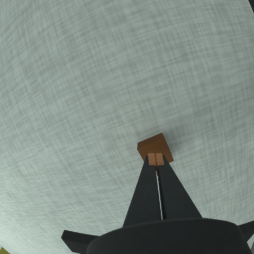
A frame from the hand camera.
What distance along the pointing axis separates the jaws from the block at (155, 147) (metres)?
About 0.012 metres along the axis.
